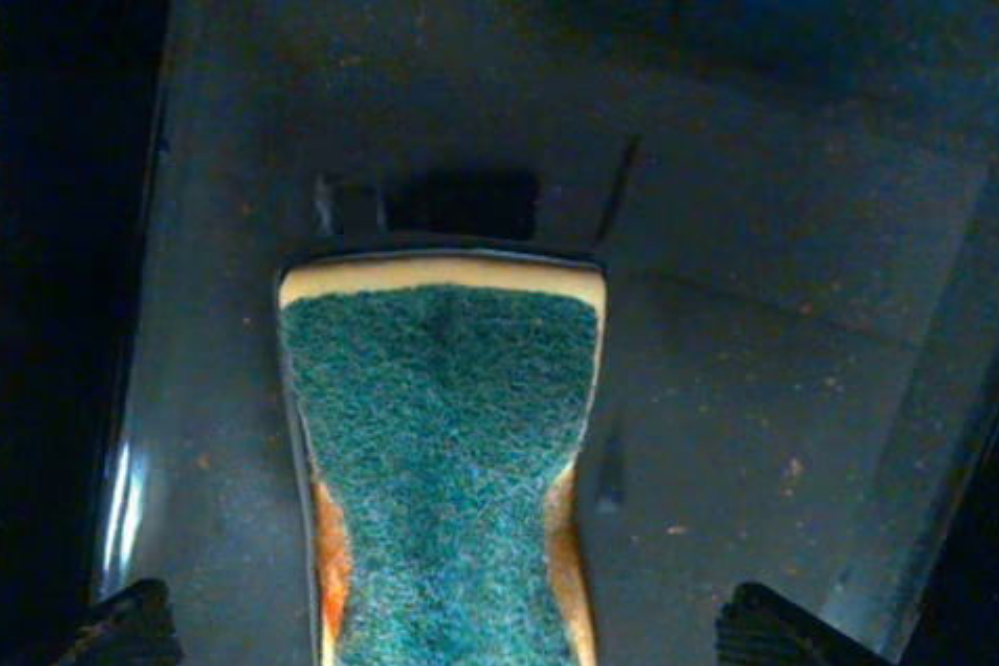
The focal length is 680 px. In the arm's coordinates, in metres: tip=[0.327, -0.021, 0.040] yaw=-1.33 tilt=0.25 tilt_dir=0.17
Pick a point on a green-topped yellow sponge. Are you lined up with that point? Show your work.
Green-topped yellow sponge: pixel (445, 503)
Going straight down, the gripper lands at: (441, 560)
Offset right in the picture: about 0.000 m
Offset up in the picture: about 0.010 m
Picture right, in the arm's axes = (cos(yaw), sin(yaw)) = (cos(-1.33), sin(-1.33)) = (0.238, -0.971)
Picture up, in the arm's axes = (-sin(yaw), cos(yaw)) = (0.971, 0.238)
Move = offset right * picture right + offset up * picture up = 0.000 * (0.238, -0.971) + 0.010 * (0.971, 0.238) = (0.010, 0.002) m
New position = tip + move = (0.327, -0.021) + (0.010, 0.002) = (0.337, -0.019) m
Length of the move = sqrt(0.010^2 + 0.002^2) = 0.010 m
Lined up (within 0.02 m)? 0.010 < 0.02, so yes
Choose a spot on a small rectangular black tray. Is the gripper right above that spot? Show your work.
Small rectangular black tray: pixel (780, 378)
Going straight down, the gripper lands at: (441, 560)
Offset right in the picture: about 0.070 m
Offset up in the picture: about 0.025 m
Picture right, in the arm's axes = (cos(yaw), sin(yaw)) = (cos(-1.33), sin(-1.33)) = (0.238, -0.971)
Picture up, in the arm's axes = (-sin(yaw), cos(yaw)) = (0.971, 0.238)
Move = offset right * picture right + offset up * picture up = 0.070 * (0.238, -0.971) + 0.025 * (0.971, 0.238) = (0.041, -0.062) m
New position = tip + move = (0.327, -0.021) + (0.041, -0.062) = (0.368, -0.083) m
Length of the move = sqrt(0.041^2 + (-0.062)^2) = 0.074 m
Lined up (within 0.02 m)? 0.074 >= 0.02, so no
